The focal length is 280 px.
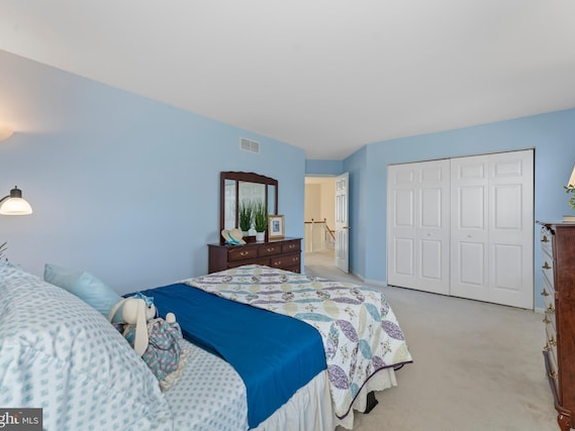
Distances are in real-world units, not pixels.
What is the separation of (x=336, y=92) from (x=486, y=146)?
2.40 meters

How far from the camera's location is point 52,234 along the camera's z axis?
96.6 inches

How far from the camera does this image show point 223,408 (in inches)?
36.2

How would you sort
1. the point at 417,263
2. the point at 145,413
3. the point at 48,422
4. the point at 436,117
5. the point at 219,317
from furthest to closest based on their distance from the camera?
the point at 417,263 → the point at 436,117 → the point at 219,317 → the point at 145,413 → the point at 48,422

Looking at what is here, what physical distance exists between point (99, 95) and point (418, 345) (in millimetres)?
3806

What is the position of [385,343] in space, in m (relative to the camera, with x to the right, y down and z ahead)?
(0.64, 0.83, 1.81)

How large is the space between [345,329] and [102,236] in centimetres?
242

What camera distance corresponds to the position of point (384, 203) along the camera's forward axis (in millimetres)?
4695

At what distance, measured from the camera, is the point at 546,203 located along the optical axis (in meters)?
3.33

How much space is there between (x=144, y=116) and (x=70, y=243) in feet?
4.74

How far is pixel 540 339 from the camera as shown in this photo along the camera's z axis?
8.71ft

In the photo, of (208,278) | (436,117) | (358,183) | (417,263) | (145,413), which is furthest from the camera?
(358,183)

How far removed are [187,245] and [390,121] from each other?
3044 mm

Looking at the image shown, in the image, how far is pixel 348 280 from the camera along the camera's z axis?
5.18 metres

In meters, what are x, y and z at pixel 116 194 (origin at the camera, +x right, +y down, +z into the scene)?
(-1.68, -0.21, 2.83)

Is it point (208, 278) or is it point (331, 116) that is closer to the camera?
point (208, 278)

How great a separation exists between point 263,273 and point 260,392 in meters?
1.49

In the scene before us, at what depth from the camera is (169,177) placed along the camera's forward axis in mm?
3248

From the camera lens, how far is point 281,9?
5.58ft

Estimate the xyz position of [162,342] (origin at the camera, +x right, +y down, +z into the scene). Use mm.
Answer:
(-479, 489, 1097)

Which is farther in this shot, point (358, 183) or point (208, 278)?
point (358, 183)

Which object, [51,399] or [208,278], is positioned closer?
[51,399]

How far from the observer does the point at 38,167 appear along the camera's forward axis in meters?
2.39
